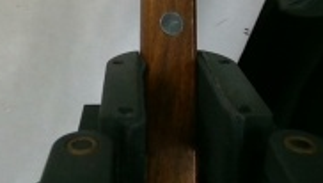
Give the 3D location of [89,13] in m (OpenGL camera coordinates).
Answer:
(-0.029, 0.032, -0.153)

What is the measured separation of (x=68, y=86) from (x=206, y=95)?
8.3 cm

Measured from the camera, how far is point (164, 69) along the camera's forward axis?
0.287 ft

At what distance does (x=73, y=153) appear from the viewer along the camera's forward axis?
2.51 inches

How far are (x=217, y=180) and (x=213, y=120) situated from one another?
0.038 ft

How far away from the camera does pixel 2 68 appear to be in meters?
0.15

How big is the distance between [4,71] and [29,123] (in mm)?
22

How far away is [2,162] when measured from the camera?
148 millimetres

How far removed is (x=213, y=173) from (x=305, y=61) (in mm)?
152

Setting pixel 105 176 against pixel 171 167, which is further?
pixel 171 167

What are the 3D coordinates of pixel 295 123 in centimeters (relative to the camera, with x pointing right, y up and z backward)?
(7.3, -1.7, -21.9)

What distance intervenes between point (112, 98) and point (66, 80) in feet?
0.27

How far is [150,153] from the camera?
90mm

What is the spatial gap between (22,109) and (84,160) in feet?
0.32

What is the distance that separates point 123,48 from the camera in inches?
6.16

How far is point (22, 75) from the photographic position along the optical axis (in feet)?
0.49

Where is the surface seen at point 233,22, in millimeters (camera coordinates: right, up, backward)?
(31, 30, -166)

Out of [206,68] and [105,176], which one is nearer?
[105,176]

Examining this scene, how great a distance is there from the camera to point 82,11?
15.2 cm

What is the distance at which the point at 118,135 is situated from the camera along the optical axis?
0.224 feet
